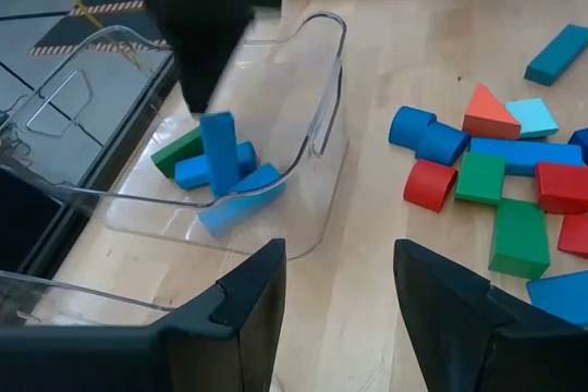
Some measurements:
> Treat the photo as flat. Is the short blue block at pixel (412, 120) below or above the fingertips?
Above.
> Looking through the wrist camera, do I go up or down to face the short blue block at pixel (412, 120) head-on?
Up.
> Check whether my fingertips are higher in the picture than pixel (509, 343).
Yes.
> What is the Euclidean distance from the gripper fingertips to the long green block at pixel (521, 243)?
16.6 cm.
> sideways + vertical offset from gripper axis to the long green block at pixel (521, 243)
Right by 12.3 cm / down by 4.5 cm.
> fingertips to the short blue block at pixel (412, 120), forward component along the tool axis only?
20.4 cm.
